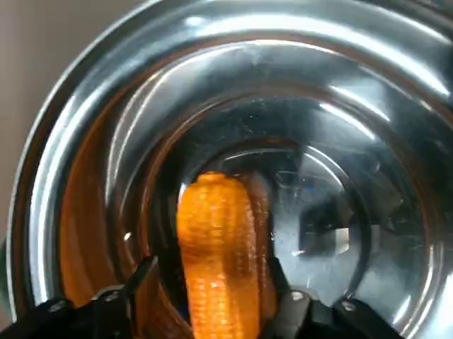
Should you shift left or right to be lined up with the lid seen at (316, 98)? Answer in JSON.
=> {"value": "right"}
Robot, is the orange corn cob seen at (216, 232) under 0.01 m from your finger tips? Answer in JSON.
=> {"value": false}
